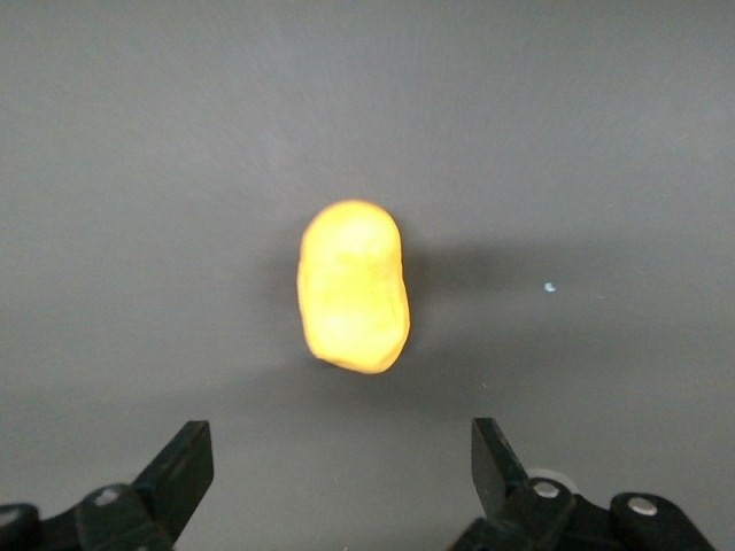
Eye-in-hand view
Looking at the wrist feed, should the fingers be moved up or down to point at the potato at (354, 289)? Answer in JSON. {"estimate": "up"}
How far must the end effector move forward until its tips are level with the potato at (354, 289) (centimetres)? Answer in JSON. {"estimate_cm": 7.0}
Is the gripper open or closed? The gripper is open, with its two fingers spread well apart.
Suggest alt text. A bright yellow, oblong lump on a grey surface in front of a black gripper.
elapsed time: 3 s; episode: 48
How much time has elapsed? 3 seconds
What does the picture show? A smooth, rounded yellow-orange object, a bit like a potato, lies on a plain grey surface with two black gripper fingers at the bottom of the view.
